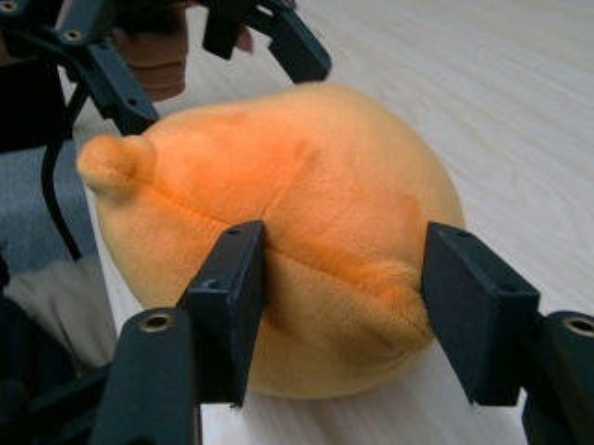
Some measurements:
**Question:** Give the depth of the surface at 134,49 relative to the camera.
**Answer:** The surface at 134,49 sits about 0.220 m away.

**Question:** Not the pixel distance, the real one: how far is the surface at 240,193 from the surface at 134,49?
**Answer:** That's roughly 0.164 m.

**Question:** distance from camera to the surface at 240,193?
**Answer:** It's roughly 0.102 m from the lens.

**Question:** How far off is the surface at 470,418 from whoever took this picture?
**Answer:** It's roughly 0.159 m from the lens.

**Question:** Would you say the surface at 192,71 or the surface at 531,236 is farther from the camera?
**Answer:** Farther: the surface at 192,71

